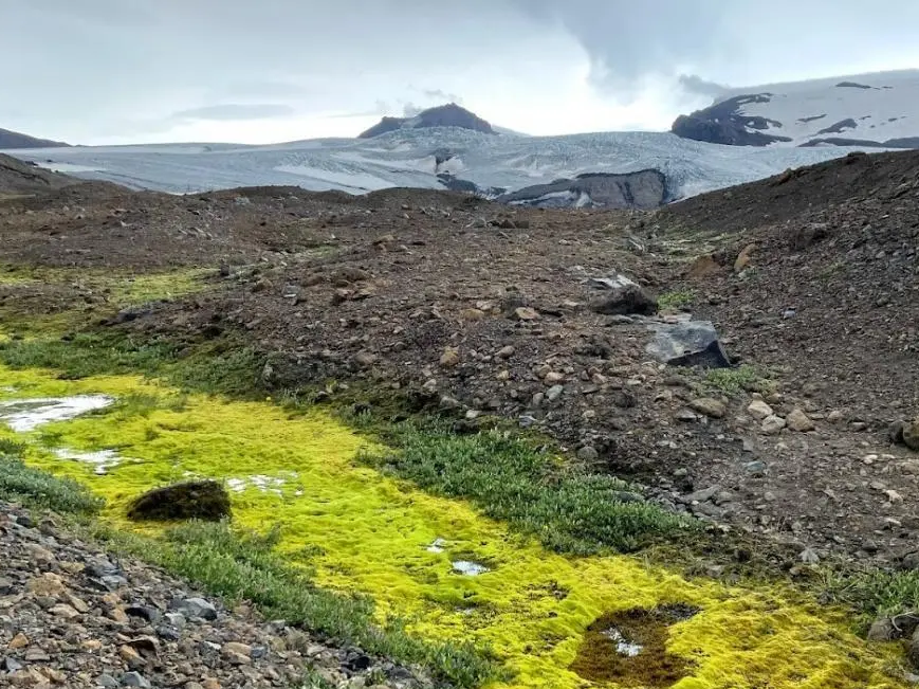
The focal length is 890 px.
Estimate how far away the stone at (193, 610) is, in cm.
502.0
